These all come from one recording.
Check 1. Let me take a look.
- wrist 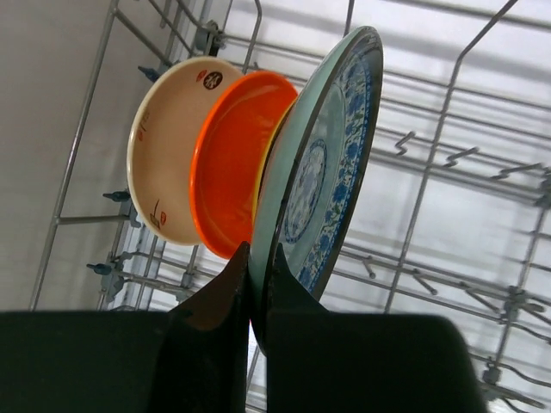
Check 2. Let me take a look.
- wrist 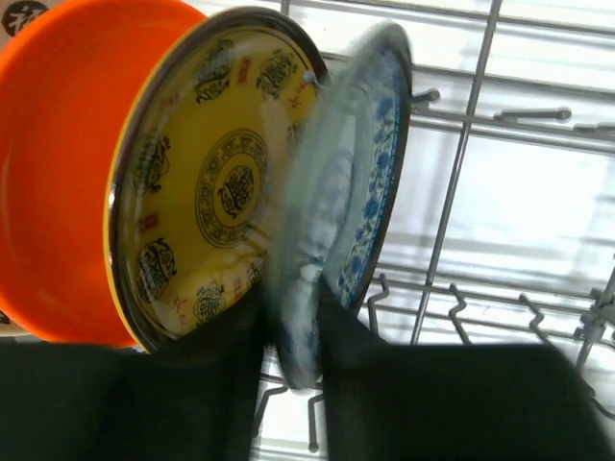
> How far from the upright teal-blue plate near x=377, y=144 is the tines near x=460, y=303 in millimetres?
Around 145 millimetres, point to point.
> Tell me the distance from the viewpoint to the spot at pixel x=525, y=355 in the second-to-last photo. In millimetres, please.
Estimated at 338 millimetres.
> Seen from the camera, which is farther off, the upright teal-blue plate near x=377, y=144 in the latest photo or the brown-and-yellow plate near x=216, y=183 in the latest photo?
The upright teal-blue plate, it's more distant.
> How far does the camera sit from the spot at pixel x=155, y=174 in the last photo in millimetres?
It's 127 millimetres away.
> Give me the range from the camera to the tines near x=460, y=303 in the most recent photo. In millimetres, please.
Around 267 millimetres.
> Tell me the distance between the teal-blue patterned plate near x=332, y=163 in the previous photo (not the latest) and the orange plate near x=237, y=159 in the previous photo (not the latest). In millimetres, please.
Best guess: 84 millimetres.
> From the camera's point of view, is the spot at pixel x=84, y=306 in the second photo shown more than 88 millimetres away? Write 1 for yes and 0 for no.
1
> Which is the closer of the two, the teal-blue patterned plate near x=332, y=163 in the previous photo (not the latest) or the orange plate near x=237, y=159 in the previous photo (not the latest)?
the teal-blue patterned plate
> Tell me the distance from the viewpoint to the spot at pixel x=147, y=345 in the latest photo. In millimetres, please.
The spot at pixel x=147, y=345 in the latest photo sits about 77 millimetres away.
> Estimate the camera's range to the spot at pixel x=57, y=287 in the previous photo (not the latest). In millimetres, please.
I'd say 247 millimetres.
